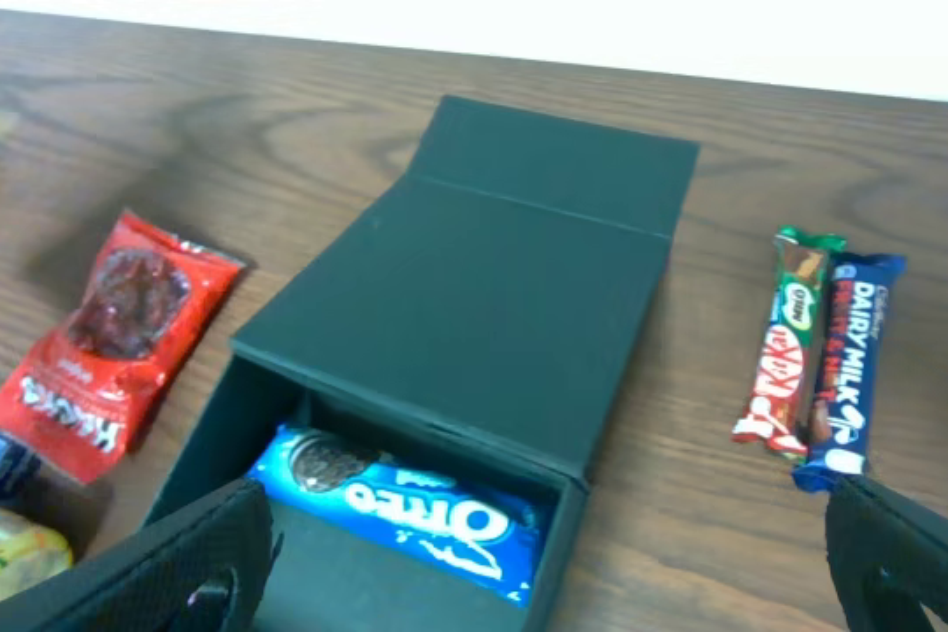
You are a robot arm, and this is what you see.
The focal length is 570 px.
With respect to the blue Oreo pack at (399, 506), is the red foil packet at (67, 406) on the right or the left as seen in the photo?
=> left
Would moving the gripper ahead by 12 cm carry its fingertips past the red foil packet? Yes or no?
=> no
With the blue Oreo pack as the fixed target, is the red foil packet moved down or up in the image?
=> down
